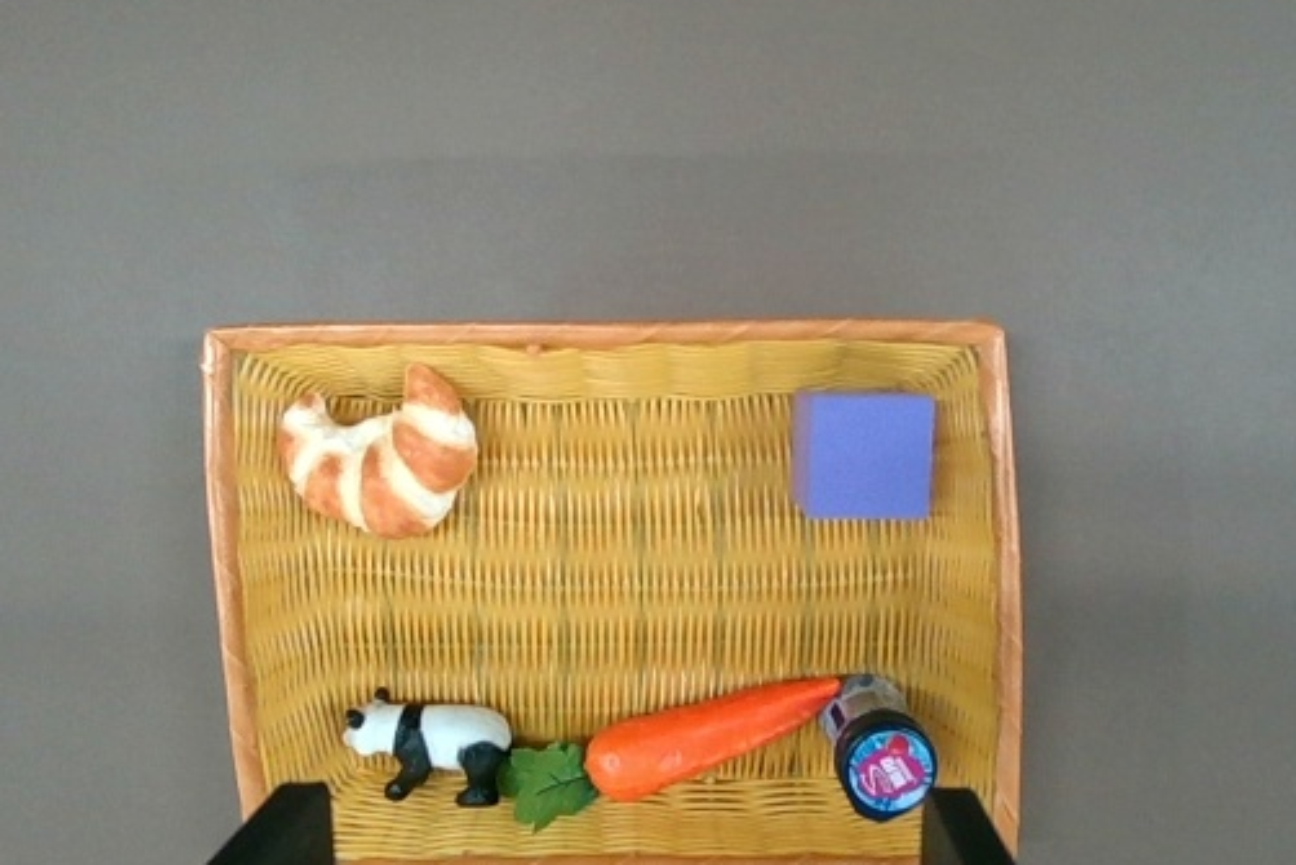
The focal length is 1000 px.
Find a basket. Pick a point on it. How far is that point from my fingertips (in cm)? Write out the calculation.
Where the fingertips would meet: at (627, 846), depth ≈ 16.4 cm
Basket: at (626, 561), depth ≈ 55.1 cm
Forward = object depth - fingertip depth = 55.1 - 16.4 = 38.7 cm
Right of the fingertips ≈ -2.5 cm
Down from the fingertips ≈ -1.1 cm
Total distance = sqrt(forward^2 + right^2 + down^2) = sqrt(38.7^2 + (-2.5)^2 + (-1.1)^2) = 38.8 cm
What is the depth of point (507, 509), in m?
0.55
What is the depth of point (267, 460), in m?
0.51
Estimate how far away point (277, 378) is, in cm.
51.2
